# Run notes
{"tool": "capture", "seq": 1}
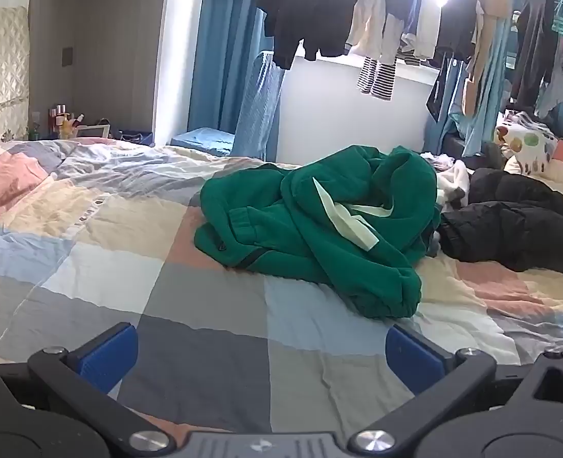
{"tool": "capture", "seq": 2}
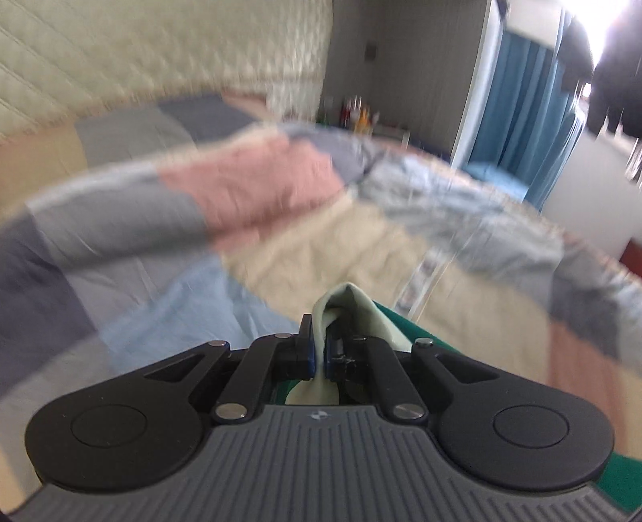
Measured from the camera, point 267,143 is 44.3 centimetres away.
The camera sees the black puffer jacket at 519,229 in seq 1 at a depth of 86.6 centimetres.
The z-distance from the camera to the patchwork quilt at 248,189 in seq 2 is 35.8 centimetres.
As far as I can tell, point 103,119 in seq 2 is 36.7 centimetres from the camera.
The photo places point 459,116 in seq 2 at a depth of 106.0 centimetres.
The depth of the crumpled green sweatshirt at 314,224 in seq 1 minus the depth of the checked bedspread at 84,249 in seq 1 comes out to 10.4 centimetres.
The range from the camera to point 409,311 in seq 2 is 32.8 centimetres.
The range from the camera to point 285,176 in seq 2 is 40.2 centimetres.
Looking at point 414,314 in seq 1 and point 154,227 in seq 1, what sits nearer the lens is point 414,314 in seq 1.
